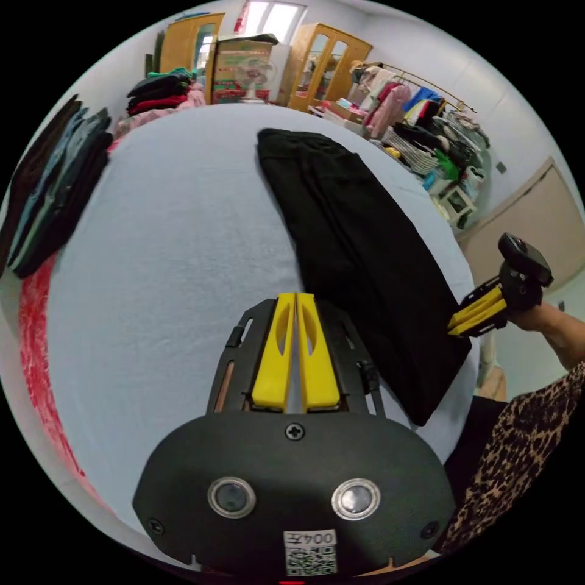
[request] In three-dimensional space, how far apart are the spot at (416, 245) and the spot at (423, 409)? Measure in m.
[reply] roughly 0.273 metres
[request] Camera distance of the spot at (270, 206)? Measure in m.
[reply] roughly 0.231 metres
[request] Tell me how far it is between the spot at (314, 164) and the spot at (270, 206). Measure in m.
[reply] roughly 0.113 metres
[request] For the spot at (314, 164) and the spot at (412, 339), whose distance to the camera is larger?
[reply] the spot at (314, 164)
[request] Depth check: which is nearer the camera, the spot at (423, 409) or the spot at (416, 245)?
[reply] the spot at (423, 409)
[request] So which is further, the spot at (342, 172) or the spot at (404, 379)?
[reply] the spot at (342, 172)
[request] distance from the spot at (412, 339) to the spot at (404, 379)? Measure in m.
[reply] roughly 0.055 metres
